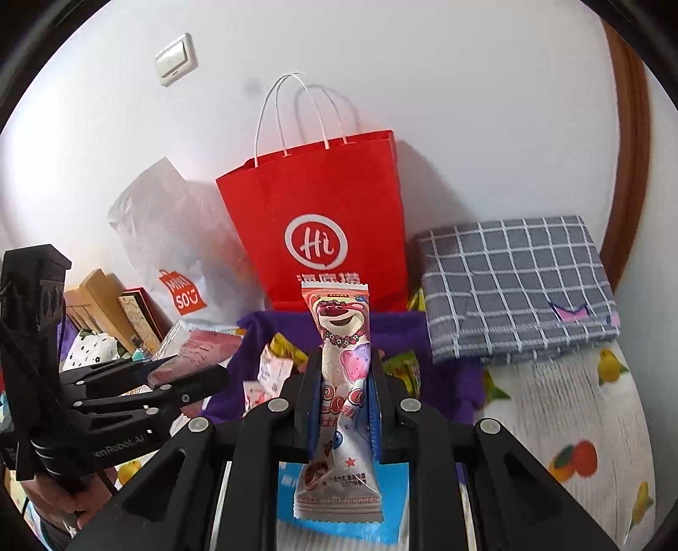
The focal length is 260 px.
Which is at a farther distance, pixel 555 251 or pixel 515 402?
pixel 555 251

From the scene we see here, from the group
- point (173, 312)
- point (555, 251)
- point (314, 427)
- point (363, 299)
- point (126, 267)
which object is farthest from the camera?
point (126, 267)

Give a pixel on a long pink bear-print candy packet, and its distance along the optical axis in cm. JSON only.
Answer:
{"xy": [341, 381], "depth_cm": 9.9}

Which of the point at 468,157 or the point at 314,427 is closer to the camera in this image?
the point at 314,427

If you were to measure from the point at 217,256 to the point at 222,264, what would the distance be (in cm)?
1.6

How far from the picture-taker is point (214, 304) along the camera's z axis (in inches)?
16.09

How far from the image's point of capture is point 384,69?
10.60 inches

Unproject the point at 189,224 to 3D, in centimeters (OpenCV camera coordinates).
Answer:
(-23.7, -9.9, 34.2)

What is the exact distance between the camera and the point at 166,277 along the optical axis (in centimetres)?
39.2

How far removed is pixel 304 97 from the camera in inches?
12.25

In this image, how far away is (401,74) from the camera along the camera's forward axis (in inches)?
10.65

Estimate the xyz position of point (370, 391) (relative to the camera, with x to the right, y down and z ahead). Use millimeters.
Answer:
(10, 39, 93)

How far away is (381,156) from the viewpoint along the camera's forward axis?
256mm

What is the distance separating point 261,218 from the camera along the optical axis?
0.325 metres

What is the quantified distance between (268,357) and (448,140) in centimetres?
40.1

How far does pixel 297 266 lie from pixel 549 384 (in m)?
0.400

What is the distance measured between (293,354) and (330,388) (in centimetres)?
25.8

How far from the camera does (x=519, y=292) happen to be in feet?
1.054
